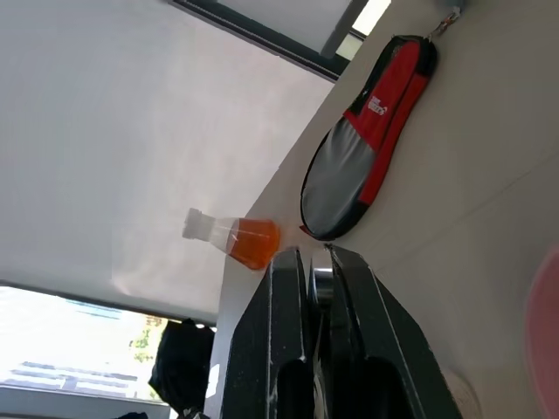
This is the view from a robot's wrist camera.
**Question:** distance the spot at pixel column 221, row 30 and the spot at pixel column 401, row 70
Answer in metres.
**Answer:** 0.518 m

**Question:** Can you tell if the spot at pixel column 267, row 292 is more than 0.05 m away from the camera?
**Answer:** yes

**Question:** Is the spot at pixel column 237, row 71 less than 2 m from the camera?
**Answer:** yes

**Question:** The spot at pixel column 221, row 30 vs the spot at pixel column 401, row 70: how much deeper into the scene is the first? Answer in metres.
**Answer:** 0.379 m

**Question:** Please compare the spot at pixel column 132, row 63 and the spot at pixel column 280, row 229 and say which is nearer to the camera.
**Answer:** the spot at pixel column 280, row 229

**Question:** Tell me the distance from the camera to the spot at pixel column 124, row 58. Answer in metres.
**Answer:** 0.816 m

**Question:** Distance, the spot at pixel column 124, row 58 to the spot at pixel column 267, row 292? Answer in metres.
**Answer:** 0.908 m

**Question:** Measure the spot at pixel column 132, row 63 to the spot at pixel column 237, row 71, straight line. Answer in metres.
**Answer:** 0.255 m

